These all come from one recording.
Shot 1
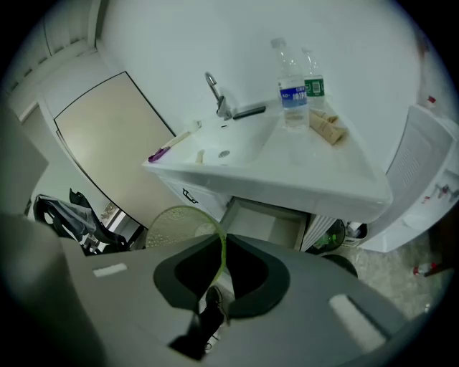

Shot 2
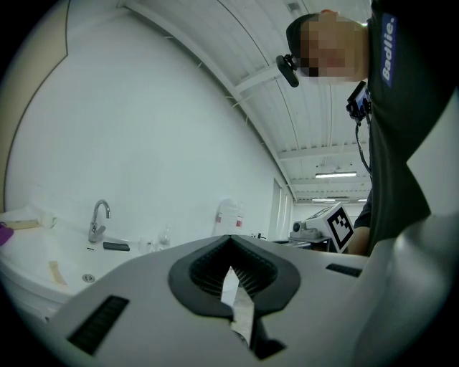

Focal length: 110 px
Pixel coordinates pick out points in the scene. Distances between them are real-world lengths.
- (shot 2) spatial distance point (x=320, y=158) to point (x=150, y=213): 128.9 inches
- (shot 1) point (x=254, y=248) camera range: 3.0 inches
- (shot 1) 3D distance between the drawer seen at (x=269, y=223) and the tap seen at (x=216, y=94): 24.4 inches
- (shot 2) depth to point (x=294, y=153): 89.5 inches
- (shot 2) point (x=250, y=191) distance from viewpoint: 64.1 inches
